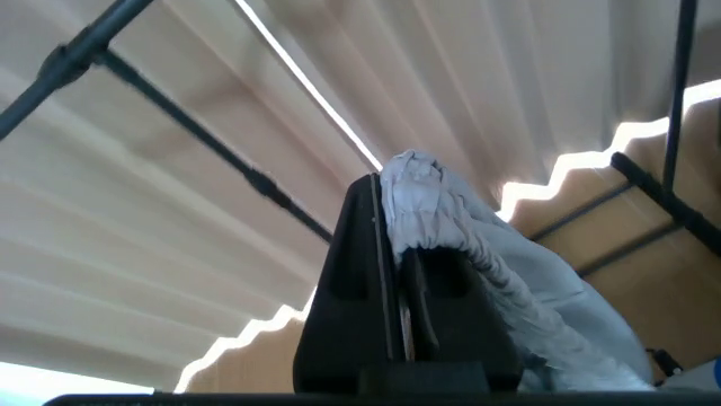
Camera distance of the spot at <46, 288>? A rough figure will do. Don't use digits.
one thousand one hundred forty-two millimetres
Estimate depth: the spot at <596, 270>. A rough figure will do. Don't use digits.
one thousand one hundred nine millimetres
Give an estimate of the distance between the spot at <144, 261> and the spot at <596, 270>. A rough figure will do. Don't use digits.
one thousand three hundred eighty-five millimetres
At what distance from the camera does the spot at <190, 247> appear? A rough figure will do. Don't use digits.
one thousand one hundred sixty-eight millimetres
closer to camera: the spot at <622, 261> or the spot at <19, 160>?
the spot at <19, 160>
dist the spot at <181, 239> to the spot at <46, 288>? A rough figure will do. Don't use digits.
four hundred fifty-three millimetres
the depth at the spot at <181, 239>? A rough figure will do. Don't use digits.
one thousand one hundred thirty-three millimetres
